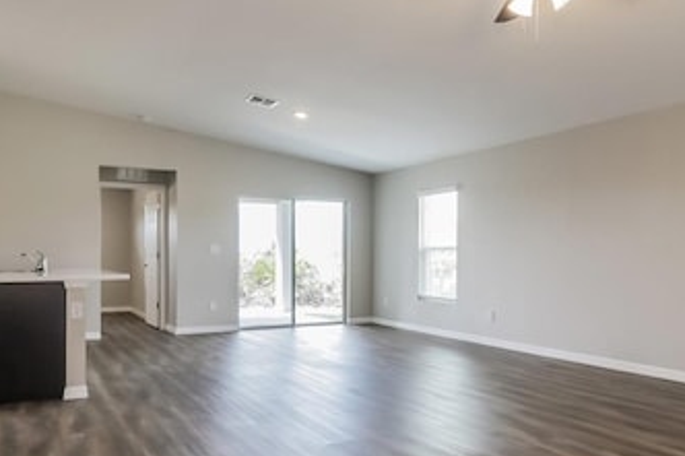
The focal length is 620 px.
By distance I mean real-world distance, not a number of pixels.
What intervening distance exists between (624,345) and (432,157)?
3748 mm

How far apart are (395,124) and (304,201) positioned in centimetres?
299

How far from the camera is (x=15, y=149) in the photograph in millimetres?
8010

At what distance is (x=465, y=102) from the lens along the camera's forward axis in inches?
231

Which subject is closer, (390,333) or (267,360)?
(267,360)

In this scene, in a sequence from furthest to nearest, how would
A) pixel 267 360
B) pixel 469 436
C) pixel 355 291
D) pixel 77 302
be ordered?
1. pixel 355 291
2. pixel 267 360
3. pixel 77 302
4. pixel 469 436

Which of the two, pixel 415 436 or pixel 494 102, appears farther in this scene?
pixel 494 102

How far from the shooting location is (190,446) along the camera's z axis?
11.9 ft

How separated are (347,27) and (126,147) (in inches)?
198

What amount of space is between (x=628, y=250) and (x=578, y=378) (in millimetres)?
1325

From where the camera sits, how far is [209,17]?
15.2ft

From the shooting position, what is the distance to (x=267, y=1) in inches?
167

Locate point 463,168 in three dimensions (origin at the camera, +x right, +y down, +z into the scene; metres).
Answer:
(1.58, -0.77, 7.96)

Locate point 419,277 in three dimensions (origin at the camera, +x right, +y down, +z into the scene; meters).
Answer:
(1.14, 0.72, 8.83)

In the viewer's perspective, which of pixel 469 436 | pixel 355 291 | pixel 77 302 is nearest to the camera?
pixel 469 436

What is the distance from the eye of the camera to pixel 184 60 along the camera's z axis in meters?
5.73

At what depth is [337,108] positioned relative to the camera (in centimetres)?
661

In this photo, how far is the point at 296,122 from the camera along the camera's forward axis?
7495mm

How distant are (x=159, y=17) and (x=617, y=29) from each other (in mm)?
3245

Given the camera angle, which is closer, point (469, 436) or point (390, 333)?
point (469, 436)

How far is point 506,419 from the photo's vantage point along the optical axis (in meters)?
4.05

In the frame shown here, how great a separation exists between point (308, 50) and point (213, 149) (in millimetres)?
4325

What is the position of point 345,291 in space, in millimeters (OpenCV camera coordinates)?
(77, 1028, 9817)
